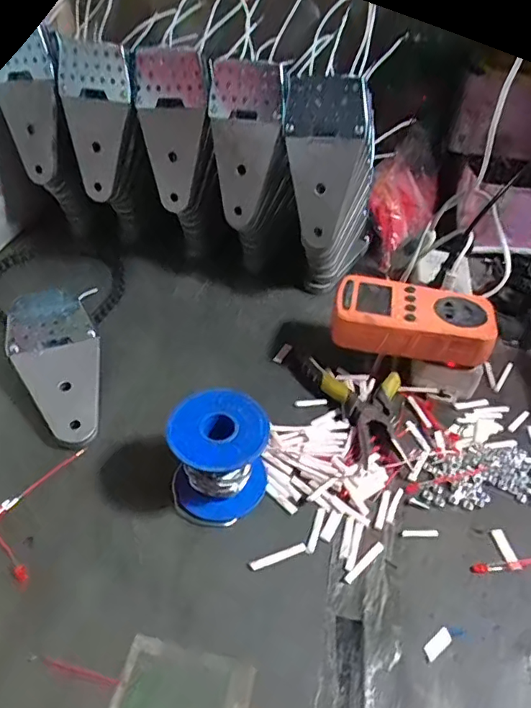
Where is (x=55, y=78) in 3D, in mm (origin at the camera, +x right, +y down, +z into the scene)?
(-190, -250, 484)

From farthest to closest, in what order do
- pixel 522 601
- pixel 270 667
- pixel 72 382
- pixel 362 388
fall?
pixel 362 388 > pixel 72 382 > pixel 522 601 > pixel 270 667

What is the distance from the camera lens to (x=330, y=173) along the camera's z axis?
0.445 m

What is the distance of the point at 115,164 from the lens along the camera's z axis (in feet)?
1.664

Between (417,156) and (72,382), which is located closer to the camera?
(72,382)

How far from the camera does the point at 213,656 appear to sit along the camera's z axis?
29.0 cm

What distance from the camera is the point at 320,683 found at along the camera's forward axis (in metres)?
0.284

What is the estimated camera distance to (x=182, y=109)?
475mm

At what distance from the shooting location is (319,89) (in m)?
0.424

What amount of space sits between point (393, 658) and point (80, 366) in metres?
0.298

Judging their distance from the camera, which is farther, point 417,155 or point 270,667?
point 417,155

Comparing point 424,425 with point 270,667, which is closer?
point 270,667

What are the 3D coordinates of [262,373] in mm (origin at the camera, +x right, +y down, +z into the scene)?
(-3, 17, 463)

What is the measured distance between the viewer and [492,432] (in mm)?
424

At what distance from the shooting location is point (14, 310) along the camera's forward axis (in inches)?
17.57

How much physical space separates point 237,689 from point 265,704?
0.016 metres

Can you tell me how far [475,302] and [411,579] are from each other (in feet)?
0.747

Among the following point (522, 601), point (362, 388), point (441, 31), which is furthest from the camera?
point (441, 31)

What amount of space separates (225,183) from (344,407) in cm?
23.2

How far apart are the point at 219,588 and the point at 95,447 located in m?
0.137

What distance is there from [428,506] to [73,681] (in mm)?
241

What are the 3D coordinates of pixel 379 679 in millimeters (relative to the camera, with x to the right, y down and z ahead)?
(61, 174, 285)

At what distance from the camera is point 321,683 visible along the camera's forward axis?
284 mm
